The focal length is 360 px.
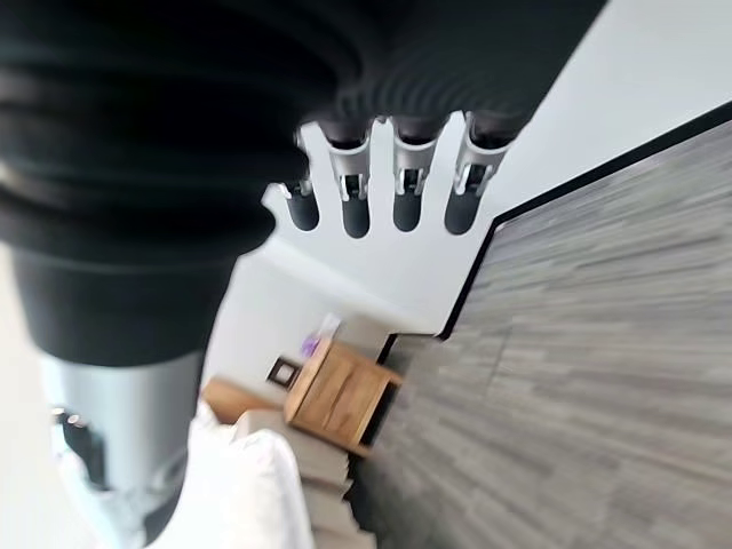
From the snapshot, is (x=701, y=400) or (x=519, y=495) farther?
(x=519, y=495)

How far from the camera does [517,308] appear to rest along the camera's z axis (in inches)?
47.38

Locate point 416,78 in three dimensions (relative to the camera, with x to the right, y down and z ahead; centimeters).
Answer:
(1.3, -4.0, 6.8)

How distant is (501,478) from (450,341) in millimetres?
631

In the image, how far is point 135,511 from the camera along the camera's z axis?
92mm

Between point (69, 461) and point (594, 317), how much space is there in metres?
1.070

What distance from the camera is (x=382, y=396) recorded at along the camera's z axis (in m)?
1.827

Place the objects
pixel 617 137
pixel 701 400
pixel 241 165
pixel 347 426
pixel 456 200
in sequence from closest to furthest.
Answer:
pixel 241 165 < pixel 456 200 < pixel 701 400 < pixel 617 137 < pixel 347 426

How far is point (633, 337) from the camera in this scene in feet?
2.595

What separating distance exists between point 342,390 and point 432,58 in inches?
67.16

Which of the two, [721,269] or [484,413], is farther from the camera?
[484,413]

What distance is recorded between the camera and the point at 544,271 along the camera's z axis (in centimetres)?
116.6

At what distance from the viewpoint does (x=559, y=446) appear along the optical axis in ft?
2.693

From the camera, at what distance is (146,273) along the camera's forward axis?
0.062 m

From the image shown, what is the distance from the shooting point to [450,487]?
107.4 cm

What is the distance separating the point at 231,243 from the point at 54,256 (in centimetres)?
2.7

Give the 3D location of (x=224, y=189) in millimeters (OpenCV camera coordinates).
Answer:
(-21, -17, 61)

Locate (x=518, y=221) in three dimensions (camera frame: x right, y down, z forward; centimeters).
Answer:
(69.1, -28.7, 147.2)

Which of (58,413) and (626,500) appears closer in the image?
(58,413)

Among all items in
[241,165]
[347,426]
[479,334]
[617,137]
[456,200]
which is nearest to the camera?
[241,165]

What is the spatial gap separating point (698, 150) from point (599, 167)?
0.991ft

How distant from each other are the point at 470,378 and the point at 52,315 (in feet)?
4.257

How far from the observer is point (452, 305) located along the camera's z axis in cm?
162.8
